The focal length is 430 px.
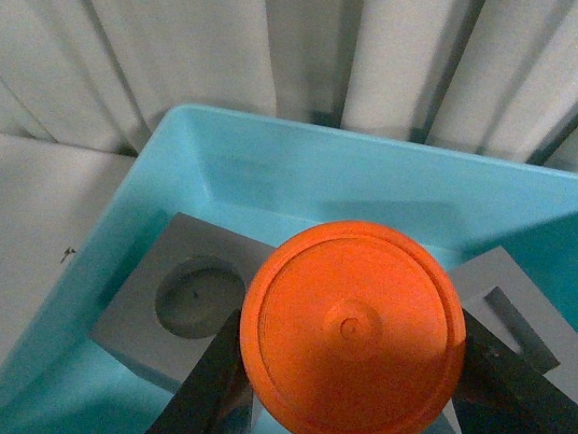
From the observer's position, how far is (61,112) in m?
0.378

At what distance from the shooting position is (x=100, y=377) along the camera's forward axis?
0.272 m

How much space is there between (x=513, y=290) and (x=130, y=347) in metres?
0.214

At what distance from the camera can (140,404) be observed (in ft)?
0.921

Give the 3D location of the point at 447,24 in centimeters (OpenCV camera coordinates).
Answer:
(8.7, -10.6, 23.4)

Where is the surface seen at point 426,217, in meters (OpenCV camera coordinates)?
(0.104, 0.000, 0.323)

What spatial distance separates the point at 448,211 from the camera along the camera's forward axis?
0.312 meters

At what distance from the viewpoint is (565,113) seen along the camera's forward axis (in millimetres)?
259

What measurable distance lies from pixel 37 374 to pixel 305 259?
19.8cm

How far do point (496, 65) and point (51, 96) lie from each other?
34.1 centimetres

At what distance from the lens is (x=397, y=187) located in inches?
12.17

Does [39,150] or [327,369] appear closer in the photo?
[327,369]

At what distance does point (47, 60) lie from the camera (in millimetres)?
326

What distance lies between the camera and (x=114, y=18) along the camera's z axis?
10.65 inches

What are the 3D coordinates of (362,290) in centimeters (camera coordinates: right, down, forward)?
(1.5, 1.5, 8.7)

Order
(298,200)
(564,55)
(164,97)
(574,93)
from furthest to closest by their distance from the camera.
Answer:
(298,200), (164,97), (574,93), (564,55)

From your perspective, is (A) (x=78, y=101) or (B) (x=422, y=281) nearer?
(B) (x=422, y=281)

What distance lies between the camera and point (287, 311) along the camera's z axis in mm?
85

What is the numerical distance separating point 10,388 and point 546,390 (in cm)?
22.5

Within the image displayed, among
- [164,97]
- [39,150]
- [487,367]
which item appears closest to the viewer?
[487,367]

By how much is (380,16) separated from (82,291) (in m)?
0.222

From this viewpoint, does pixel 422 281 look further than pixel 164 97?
No

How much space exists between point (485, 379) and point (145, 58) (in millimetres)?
288
